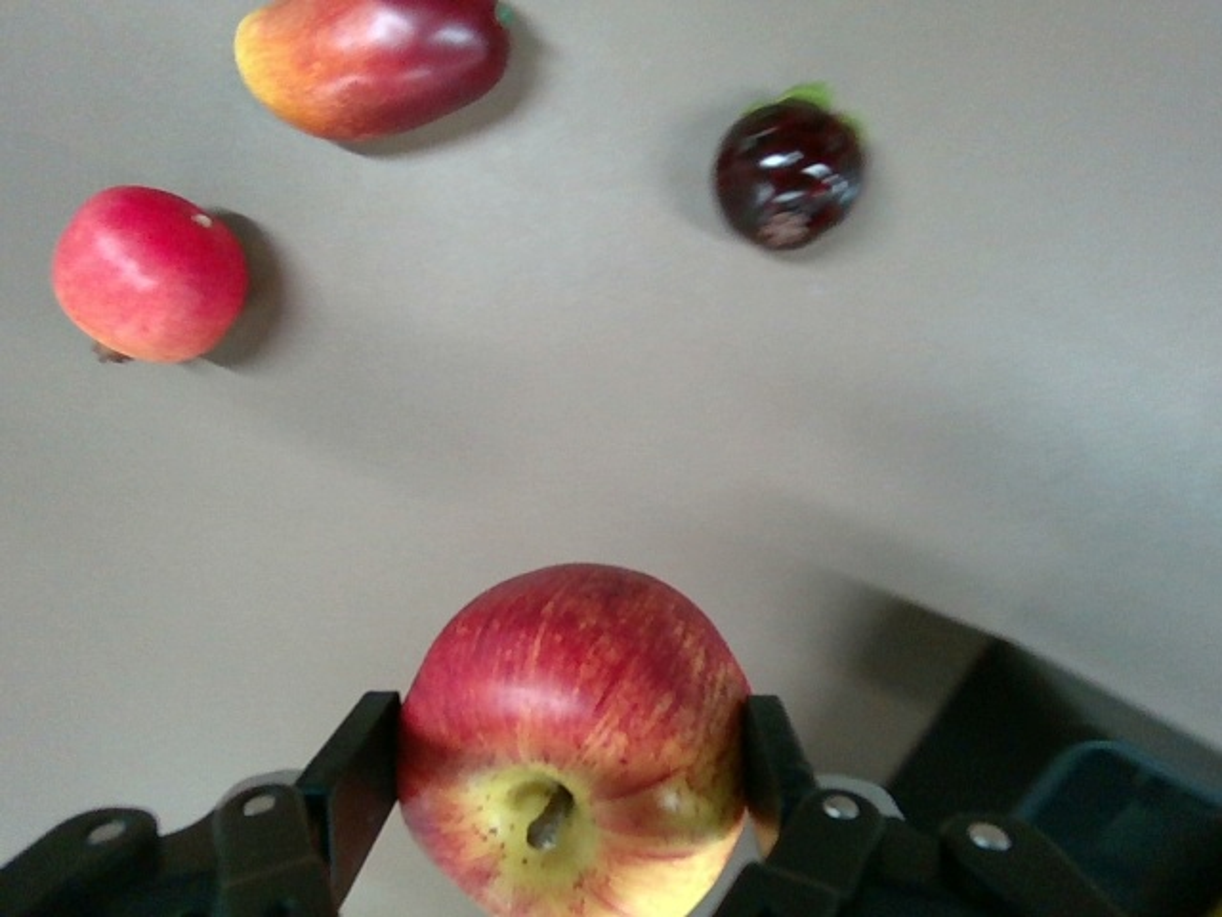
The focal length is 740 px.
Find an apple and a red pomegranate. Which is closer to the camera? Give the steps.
Apple: pixel (573, 736), depth: about 12.5 cm
Red pomegranate: pixel (149, 272), depth: about 32.0 cm
Comparison: 12.5 < 32.0
Answer: apple
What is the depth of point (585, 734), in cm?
12.5
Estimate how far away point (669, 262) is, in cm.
35.3
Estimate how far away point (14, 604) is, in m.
0.451
